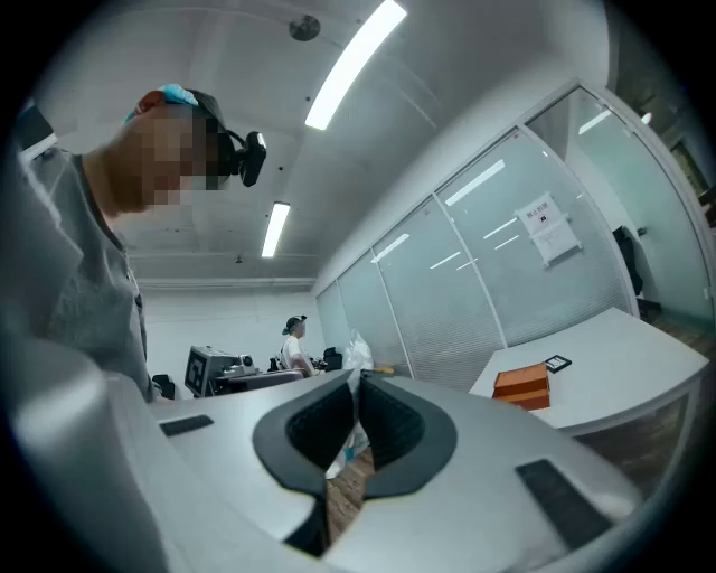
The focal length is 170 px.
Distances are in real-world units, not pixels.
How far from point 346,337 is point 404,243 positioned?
1.944 m

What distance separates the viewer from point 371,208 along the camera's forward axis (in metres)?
2.346

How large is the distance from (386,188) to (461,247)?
1.313 metres

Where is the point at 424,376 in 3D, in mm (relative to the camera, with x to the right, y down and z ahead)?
(773, 1060, 1742)

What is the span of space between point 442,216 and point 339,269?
1.982 m

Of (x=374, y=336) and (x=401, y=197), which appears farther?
(x=374, y=336)

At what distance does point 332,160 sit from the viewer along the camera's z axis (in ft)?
7.395

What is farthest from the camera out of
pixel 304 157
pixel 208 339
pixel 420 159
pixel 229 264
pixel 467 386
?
pixel 229 264

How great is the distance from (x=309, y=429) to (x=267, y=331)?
3.872 metres

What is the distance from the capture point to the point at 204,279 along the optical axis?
2.670m

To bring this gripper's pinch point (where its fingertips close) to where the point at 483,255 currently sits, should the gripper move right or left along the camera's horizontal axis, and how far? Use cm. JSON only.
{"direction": "right", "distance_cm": 110.5}

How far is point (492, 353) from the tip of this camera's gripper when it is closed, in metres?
1.691

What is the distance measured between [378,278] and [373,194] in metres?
1.243

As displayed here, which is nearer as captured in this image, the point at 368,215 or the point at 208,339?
the point at 368,215

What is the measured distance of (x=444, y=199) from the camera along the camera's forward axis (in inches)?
59.39

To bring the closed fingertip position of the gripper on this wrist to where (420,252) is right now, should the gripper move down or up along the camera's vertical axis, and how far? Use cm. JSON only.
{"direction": "up", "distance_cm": 40.9}

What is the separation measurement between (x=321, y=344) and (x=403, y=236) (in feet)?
9.545

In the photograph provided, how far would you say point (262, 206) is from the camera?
2655 millimetres

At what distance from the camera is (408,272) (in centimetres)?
191.5

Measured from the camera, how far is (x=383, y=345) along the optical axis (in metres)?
2.264

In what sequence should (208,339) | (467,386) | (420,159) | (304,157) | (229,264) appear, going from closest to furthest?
(467,386) → (420,159) → (304,157) → (208,339) → (229,264)

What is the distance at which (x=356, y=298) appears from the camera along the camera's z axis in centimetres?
272.8

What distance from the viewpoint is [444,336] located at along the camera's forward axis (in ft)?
5.153

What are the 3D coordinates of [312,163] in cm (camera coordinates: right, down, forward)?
(-68.4, -184.9, 223.3)

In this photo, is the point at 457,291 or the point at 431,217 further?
the point at 431,217

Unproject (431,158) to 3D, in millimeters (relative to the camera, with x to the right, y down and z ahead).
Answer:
(824, -1411, 1548)

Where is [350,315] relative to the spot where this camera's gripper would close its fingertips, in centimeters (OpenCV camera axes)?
(-10.8, 46.8, 276.3)
